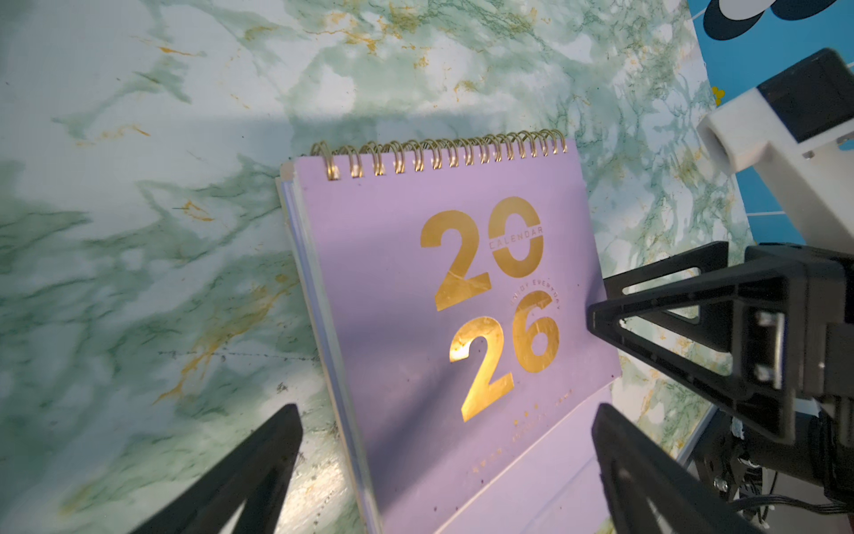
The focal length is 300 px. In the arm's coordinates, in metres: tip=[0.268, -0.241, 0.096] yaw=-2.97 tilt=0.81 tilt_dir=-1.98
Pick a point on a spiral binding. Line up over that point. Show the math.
Spiral binding: at (535, 138)
Going straight down, the gripper lands at: (414, 403)
Error right in the image ≈ 0.066 m
Error up in the image ≈ 0.116 m
Image right, in the arm's axes = (cos(yaw), sin(yaw)) = (cos(-2.97), sin(-2.97)) = (-0.985, -0.171)
Image up, in the arm's axes = (-sin(yaw), cos(yaw)) = (0.171, -0.985)
Move = error right * image right + error up * image up = 0.066 * (-0.985, -0.171) + 0.116 * (0.171, -0.985) = (-0.045, -0.126) m
Target = tip + move = (0.268, -0.241) + (-0.045, -0.126) = (0.223, -0.367) m
Length of the move = sqrt((-0.045)^2 + (-0.126)^2) = 0.134 m
Already lined up (within 0.02 m)? 0.134 >= 0.02, so no
